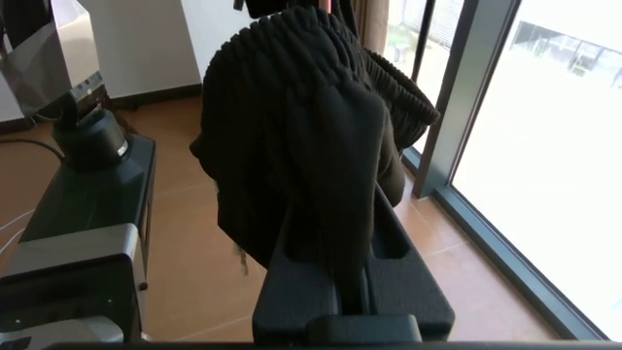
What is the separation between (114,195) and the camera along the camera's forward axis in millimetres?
463

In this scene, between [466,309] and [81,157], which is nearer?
[81,157]

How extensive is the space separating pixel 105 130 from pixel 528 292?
1441mm

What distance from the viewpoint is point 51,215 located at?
1.443 ft

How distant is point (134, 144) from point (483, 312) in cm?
125.1

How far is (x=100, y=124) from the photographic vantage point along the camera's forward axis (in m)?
0.48

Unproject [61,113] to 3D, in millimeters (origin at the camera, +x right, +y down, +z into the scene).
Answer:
(-348, -88, 435)

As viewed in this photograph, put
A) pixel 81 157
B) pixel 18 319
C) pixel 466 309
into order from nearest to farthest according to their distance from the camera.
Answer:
1. pixel 18 319
2. pixel 81 157
3. pixel 466 309

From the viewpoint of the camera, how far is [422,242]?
4.581 feet

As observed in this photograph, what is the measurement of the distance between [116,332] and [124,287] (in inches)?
2.57

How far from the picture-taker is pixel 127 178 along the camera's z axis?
0.49 m

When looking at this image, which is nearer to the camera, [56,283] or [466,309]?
[56,283]

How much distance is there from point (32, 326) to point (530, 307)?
141.8cm

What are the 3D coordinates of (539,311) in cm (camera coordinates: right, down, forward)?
(85.2, 50.2, 114.2)

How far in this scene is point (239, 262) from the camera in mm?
1370

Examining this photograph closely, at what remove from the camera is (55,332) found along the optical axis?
32.7 centimetres

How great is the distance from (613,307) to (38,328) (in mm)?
1577

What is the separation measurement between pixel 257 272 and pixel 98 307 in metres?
1.00

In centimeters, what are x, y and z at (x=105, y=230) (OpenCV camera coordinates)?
(-27.4, 7.4, 41.7)

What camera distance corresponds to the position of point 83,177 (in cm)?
49.2

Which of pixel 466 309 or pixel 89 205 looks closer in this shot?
pixel 89 205

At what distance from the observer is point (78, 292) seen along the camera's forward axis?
36.9 centimetres

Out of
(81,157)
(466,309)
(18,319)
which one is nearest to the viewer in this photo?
(18,319)
